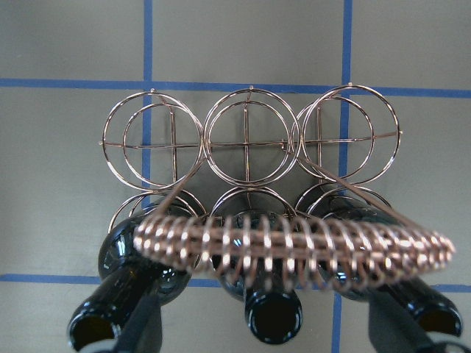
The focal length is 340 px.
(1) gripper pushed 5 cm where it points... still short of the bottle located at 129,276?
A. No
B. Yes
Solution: A.
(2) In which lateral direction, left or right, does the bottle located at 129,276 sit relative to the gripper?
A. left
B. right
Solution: A.
